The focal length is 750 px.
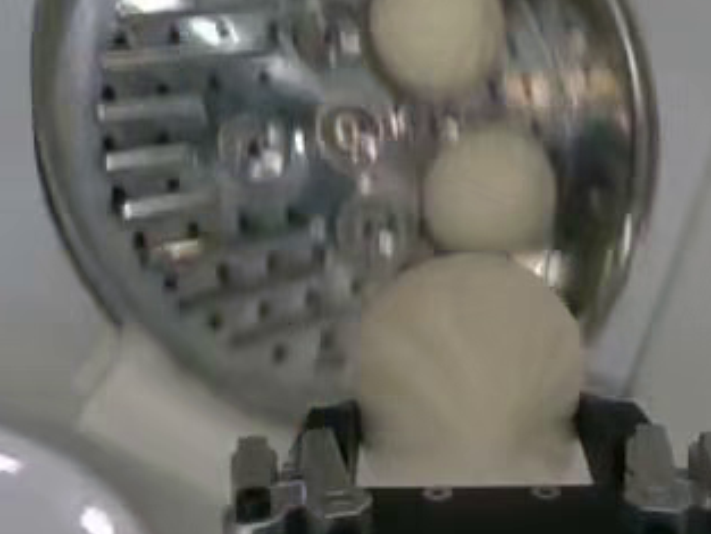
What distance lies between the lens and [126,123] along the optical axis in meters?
0.364

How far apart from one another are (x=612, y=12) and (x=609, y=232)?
0.117m

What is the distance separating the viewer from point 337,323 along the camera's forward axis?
1.301 ft

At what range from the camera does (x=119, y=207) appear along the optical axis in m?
0.362

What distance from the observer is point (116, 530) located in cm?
47.0

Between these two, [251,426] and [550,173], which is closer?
[251,426]

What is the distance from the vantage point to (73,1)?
1.078ft

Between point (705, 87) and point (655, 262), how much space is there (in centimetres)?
18.3

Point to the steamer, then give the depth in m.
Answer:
(114, 64), 0.362 m

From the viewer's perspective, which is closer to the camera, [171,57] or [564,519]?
[564,519]

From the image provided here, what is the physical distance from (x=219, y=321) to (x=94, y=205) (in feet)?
0.259

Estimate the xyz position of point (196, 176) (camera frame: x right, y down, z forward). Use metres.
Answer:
(-0.076, -0.045, 0.375)

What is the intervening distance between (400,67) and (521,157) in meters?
0.078

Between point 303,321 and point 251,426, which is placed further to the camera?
point 303,321

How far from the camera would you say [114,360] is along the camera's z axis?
0.311 metres

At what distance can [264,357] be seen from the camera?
383 mm

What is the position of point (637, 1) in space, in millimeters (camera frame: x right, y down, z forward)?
(259, -244, 656)

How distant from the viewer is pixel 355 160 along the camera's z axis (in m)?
0.401
